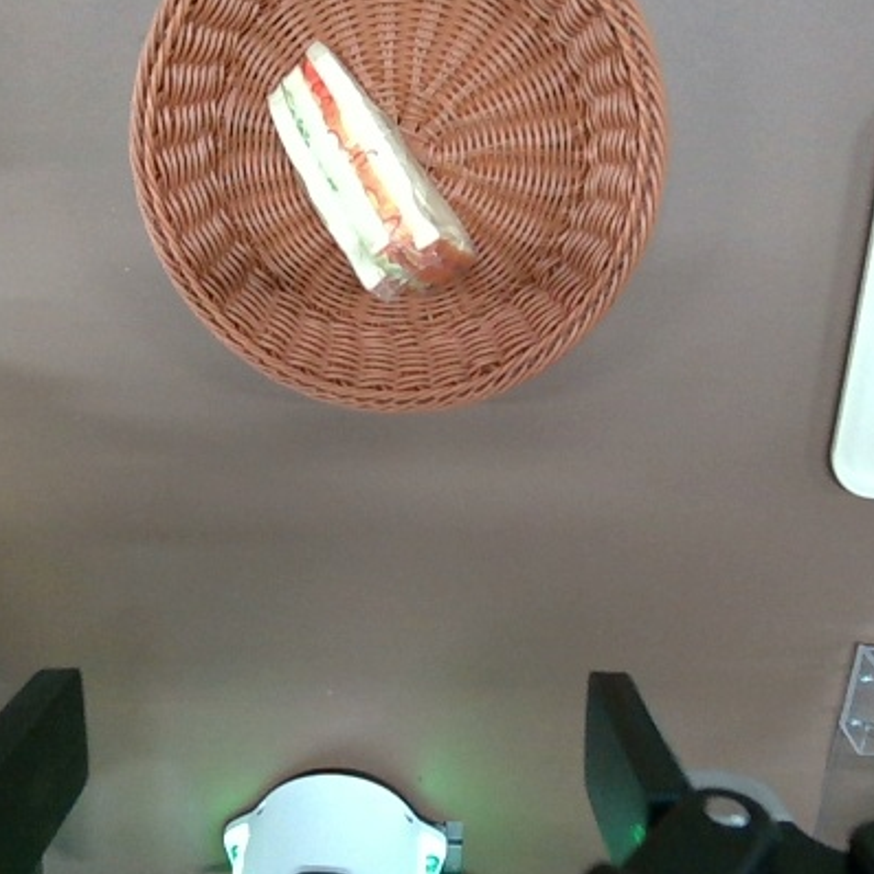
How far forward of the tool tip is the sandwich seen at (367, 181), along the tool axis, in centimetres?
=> about 28.8 cm
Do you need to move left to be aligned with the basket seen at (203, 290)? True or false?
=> true
